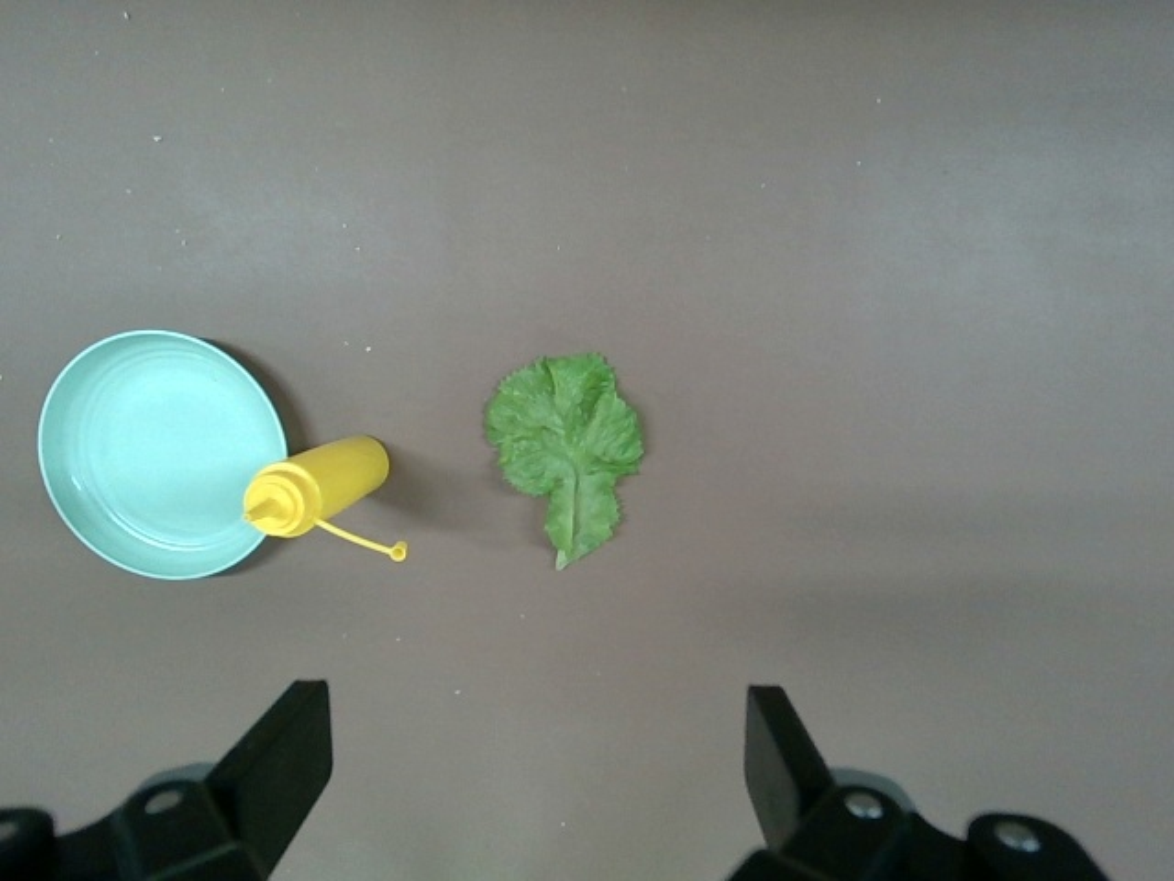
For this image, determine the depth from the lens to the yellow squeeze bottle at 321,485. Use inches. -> 17.8 inches
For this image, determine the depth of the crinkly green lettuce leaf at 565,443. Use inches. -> 21.6 inches
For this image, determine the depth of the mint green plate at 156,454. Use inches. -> 22.4 inches
